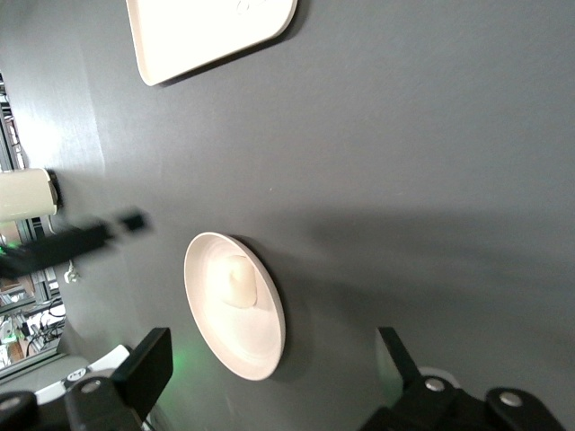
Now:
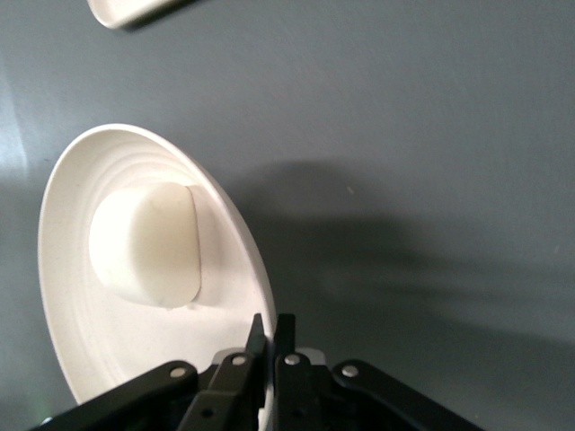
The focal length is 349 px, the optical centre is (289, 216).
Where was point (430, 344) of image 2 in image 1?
[311, 277]
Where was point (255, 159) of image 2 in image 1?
[223, 165]
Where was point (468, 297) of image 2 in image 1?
[324, 248]
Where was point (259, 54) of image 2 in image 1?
[221, 103]
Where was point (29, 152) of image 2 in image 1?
[102, 155]
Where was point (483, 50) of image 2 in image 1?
[317, 111]
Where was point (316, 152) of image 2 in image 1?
[251, 162]
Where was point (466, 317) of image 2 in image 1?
[324, 260]
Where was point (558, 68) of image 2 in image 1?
[346, 123]
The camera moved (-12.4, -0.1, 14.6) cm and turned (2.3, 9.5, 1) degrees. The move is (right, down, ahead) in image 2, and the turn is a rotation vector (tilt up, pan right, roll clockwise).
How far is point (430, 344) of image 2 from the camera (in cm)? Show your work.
Match in image 1: (311, 277)
Lens distortion: small
Without the rotation = (311, 277) rotated by (-2.3, -9.5, -1) degrees = (254, 292)
Disparity in x = 254 - 430 = -176 px
Pixels from centre = 254 - 289 = -35 px
Depth = (focal length * move right - pixels from centre * move ahead) / disparity = (349 * (-12.4) - (-35) * 14.6) / (-176) = (-4327.6 - (-511)) / (-176) = -3816.6 / (-176) = 21.7 cm
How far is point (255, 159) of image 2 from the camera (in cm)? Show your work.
Match in image 1: (223, 165)
Lens distortion: small
Without the rotation = (223, 165) rotated by (-2.3, -9.5, -1) degrees = (160, 179)
Disparity in x = 160 - 255 = -95 px
Pixels from centre = 160 - 289 = -129 px
Depth = (focal length * move right - pixels from centre * move ahead) / disparity = (349 * (-12.4) - (-129) * 14.6) / (-95) = (-4327.6 - (-1883.4)) / (-95) = -2444.2 / (-95) = 25.7 cm
